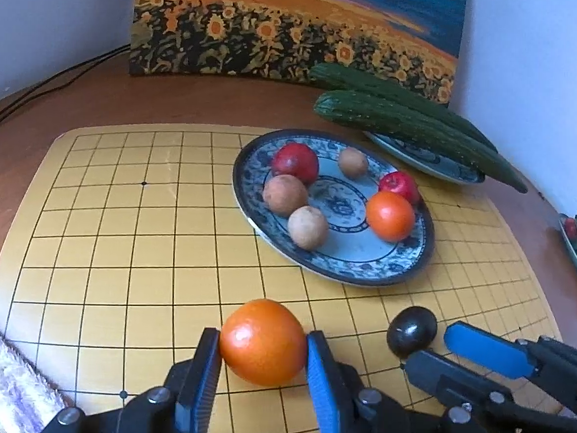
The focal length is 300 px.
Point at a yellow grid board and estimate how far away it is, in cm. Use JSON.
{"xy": [131, 249], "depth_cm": 15.8}
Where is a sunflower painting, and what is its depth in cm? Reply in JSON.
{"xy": [302, 1], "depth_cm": 27.6}
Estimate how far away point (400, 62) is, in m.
0.343
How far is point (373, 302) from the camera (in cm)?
16.7
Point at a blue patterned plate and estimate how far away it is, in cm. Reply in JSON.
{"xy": [354, 255], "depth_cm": 17.9}
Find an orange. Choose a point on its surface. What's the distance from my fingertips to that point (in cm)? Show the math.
Where the fingertips would meet: at (259, 338), depth: about 13.1 cm
Orange: at (263, 340), depth: about 10.5 cm
Forward = object depth - fingertip depth = 10.5 - 13.1 = -2.6 cm
Right of the fingertips: about 0.1 cm
Down from the fingertips: about -0.6 cm
Total distance = sqrt(forward^2 + right^2 + down^2) = sqrt((-2.6)^2 + 0.1^2 + (-0.6)^2) = 2.7 cm
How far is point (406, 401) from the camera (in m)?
0.134
